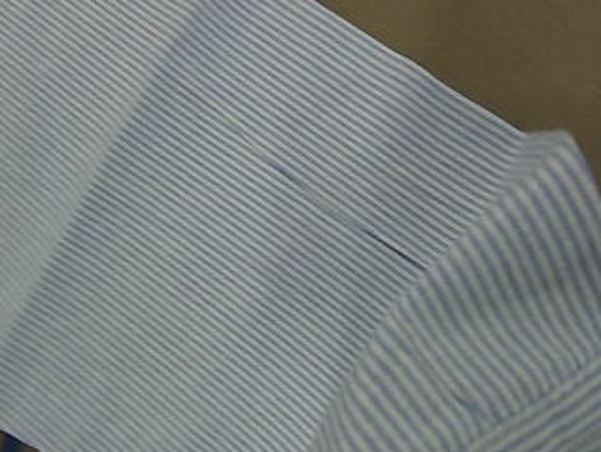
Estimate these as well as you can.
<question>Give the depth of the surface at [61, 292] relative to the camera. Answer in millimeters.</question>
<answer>The depth is 293 millimeters.</answer>
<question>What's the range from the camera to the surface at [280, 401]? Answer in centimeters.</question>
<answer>About 26.9 centimeters from the camera.</answer>
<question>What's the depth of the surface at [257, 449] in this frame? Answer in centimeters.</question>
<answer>The camera is 26.8 centimeters from the surface at [257, 449].</answer>
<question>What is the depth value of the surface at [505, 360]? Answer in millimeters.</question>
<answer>202 millimeters or so.</answer>
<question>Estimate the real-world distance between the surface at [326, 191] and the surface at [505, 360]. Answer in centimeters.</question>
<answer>Close to 9.3 centimeters.</answer>
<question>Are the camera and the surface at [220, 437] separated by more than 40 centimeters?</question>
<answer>no</answer>
